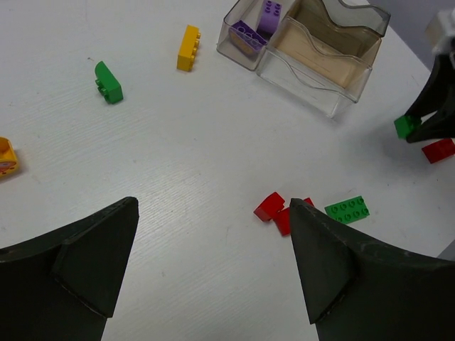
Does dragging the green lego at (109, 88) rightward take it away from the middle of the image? no
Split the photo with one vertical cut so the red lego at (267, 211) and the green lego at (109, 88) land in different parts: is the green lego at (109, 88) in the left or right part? left
